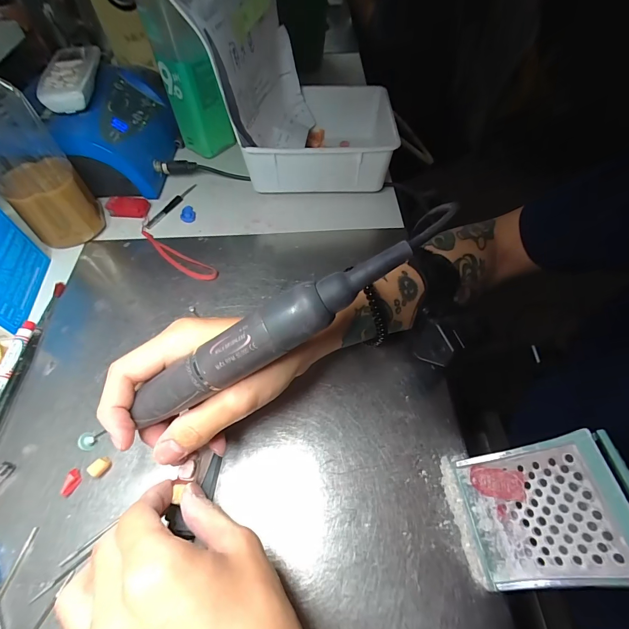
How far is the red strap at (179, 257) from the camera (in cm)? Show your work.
Edge pixels: (142, 234), (217, 277)
True span ~ 9.4 cm
Span in pixels = sqrt((217 - 142)**2 + (277 - 234)**2) = 86 px
Focal length ~ 340 px
Depth = focal length * true span / span in pixels = 340 * 9.4 / 86 = 37.2 cm
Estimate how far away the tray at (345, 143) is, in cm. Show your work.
Edge pixels: (241, 147), (397, 147)
True span ~ 19.8 cm
Span in pixels = 397 - 241 = 156 px
Depth = focal length * true span / span in pixels = 340 * 19.8 / 156 = 43.2 cm
